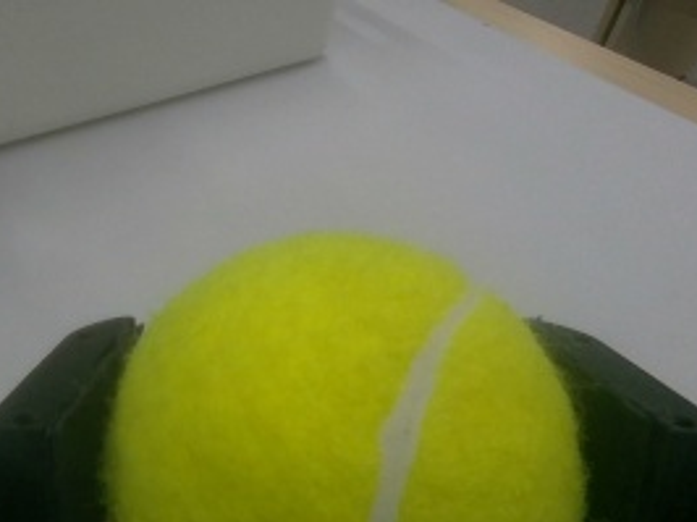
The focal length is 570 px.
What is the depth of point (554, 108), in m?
0.333
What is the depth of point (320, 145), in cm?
29.6
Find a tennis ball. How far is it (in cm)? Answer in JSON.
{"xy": [347, 478], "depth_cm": 6.4}
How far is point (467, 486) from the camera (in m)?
0.065
